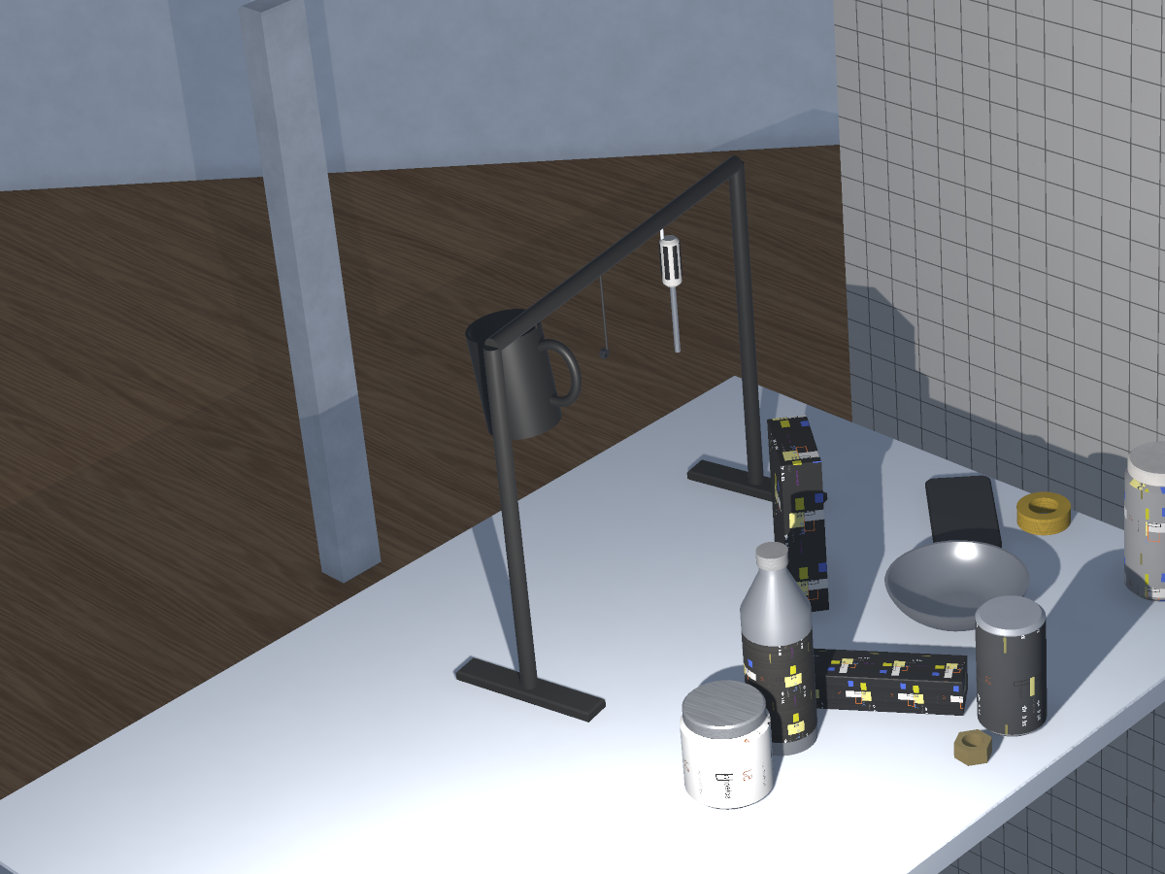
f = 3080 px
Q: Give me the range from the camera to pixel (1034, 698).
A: 290 cm.
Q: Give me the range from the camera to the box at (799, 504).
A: 307 cm.
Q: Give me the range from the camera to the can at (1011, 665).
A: 288 cm.
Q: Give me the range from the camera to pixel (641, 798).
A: 289 cm.
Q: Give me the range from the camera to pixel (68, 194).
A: 623 cm.
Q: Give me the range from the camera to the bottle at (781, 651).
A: 287 cm.
